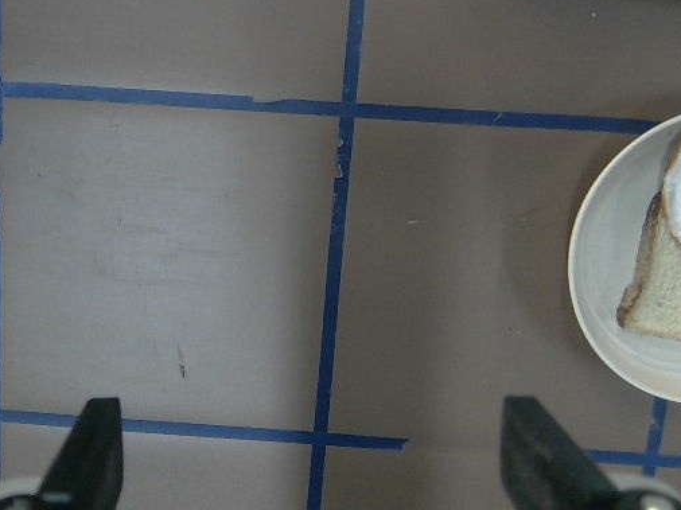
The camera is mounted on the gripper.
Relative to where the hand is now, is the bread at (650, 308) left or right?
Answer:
For the bread at (650, 308), it's right.
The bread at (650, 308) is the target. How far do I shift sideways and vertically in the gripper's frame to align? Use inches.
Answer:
You'd move 9.8 inches to the right and 2.0 inches down.
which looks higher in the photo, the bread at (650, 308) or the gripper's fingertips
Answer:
In the photo, the bread at (650, 308) appears higher than the gripper's fingertips.
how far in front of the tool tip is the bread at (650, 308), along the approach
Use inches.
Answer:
It's 10.0 inches.
